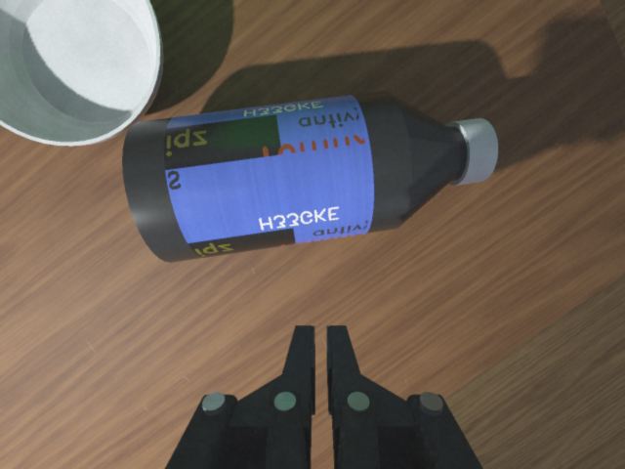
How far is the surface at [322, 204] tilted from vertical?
Around 68°.

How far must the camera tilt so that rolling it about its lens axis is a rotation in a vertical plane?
Around 78°.

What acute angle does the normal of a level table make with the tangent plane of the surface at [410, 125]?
Around 50°.

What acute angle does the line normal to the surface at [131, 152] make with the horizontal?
Around 59°.

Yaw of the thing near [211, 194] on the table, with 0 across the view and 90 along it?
Around 8°.

